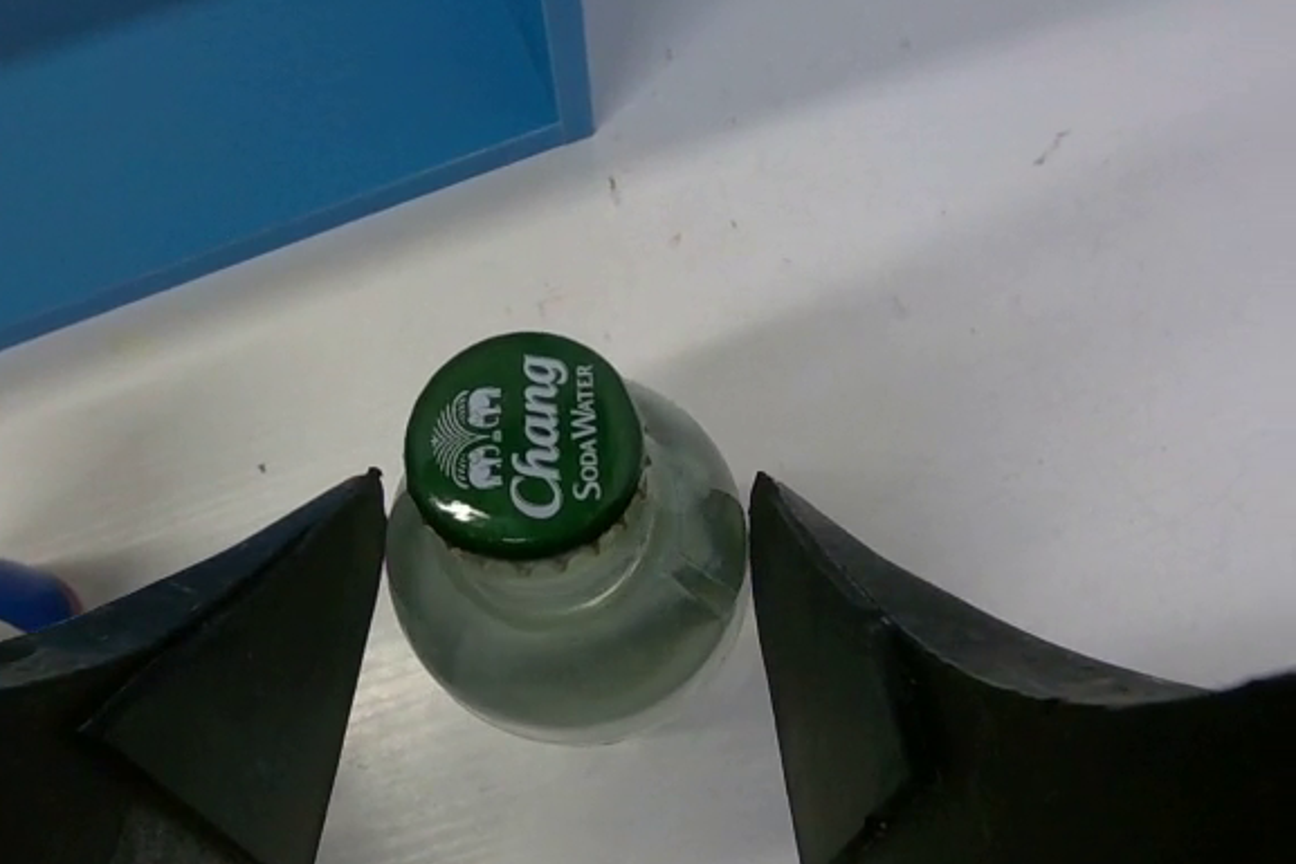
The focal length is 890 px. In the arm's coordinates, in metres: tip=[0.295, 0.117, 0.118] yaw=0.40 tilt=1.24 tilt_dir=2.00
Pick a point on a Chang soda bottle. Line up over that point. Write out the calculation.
Chang soda bottle: at (569, 524)
Spot straight below the gripper: (564, 504)
Offset right in the picture ≈ 0.005 m
Offset up in the picture ≈ -0.013 m
Picture right, in the arm's axes = (cos(yaw), sin(yaw)) = (cos(0.40), sin(0.40)) = (0.921, 0.389)
Picture up, in the arm's axes = (-sin(yaw), cos(yaw)) = (-0.389, 0.921)
Move = offset right · picture right + offset up · picture up = 0.005 · (0.921, 0.389) + (-0.013) · (-0.389, 0.921) = (0.010, -0.010) m
Target = tip + move = (0.295, 0.117) + (0.010, -0.010) = (0.305, 0.107) m
Distance to move = √(0.010² + (-0.010)²) = 0.014 m
Lined up already (within 0.02 m)? 0.014 < 0.02, so yes
